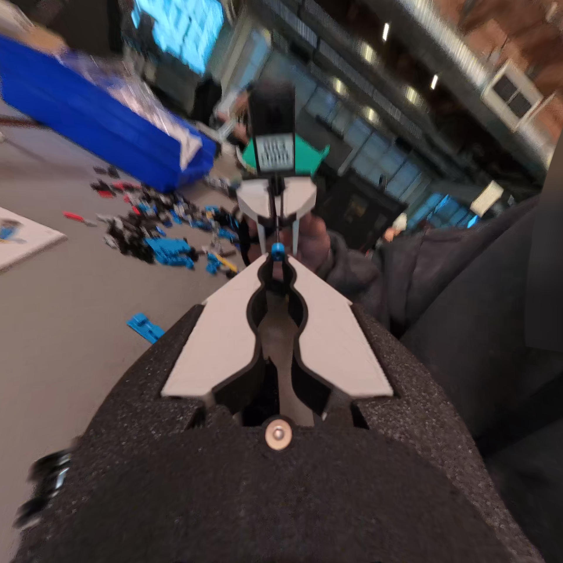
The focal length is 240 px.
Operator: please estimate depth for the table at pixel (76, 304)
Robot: 0.191 m
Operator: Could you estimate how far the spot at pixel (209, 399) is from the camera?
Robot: 0.063 m
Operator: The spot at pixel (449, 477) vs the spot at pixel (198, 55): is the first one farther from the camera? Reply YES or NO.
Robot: NO
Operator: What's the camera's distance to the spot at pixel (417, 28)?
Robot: 2.624 m
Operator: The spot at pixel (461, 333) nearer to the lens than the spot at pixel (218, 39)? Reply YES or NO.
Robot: YES
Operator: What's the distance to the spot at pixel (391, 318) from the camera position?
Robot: 0.380 m
